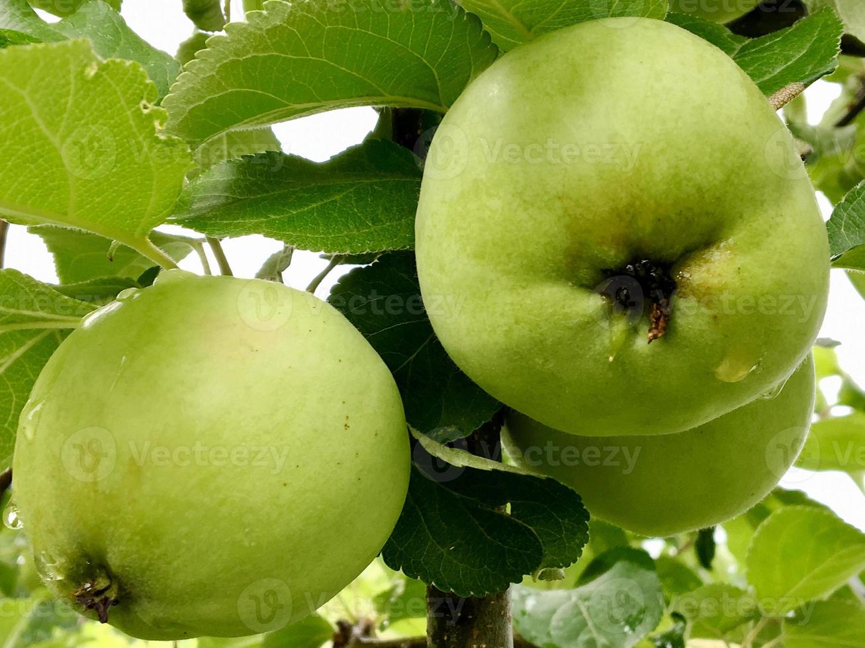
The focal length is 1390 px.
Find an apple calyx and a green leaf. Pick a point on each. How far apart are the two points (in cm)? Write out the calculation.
Apple calyx: at (640, 291), depth ≈ 25.2 cm
Green leaf: at (310, 199), depth ≈ 30.6 cm
Gap in the image plane ≈ 6.8 cm
Depth gap = 30.6 - 25.2 = 5.4 cm
Total distance = √(gap in the image plane² + depth gap²) = √(6.8² + 5.4²) = 8.7 cm
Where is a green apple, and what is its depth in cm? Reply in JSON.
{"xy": [619, 233], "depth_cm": 24.3}
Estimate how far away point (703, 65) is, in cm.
24.9
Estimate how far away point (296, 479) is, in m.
0.254
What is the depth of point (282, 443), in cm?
25.3
